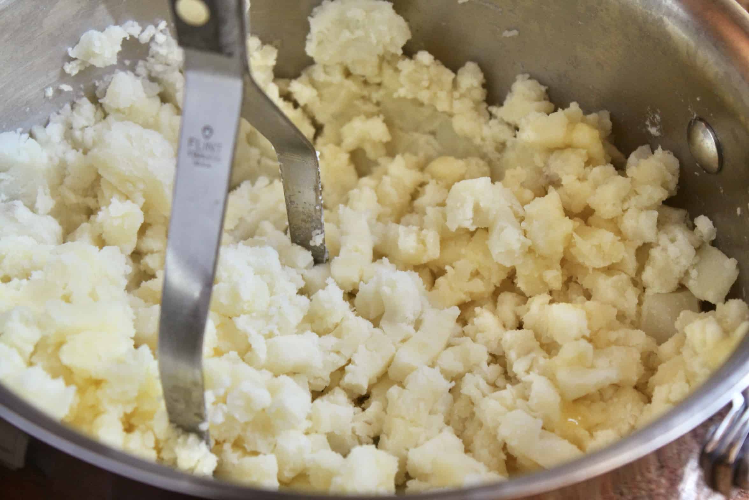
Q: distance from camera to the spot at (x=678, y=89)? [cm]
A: The camera is 30.9 centimeters from the spot at (x=678, y=89).
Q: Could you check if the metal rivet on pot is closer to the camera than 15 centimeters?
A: No
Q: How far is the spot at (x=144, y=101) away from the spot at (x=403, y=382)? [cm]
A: ~12.3 centimeters
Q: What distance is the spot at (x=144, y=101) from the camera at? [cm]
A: That's 33.8 centimeters.
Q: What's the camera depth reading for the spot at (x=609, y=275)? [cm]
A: It's about 31.9 centimeters away.
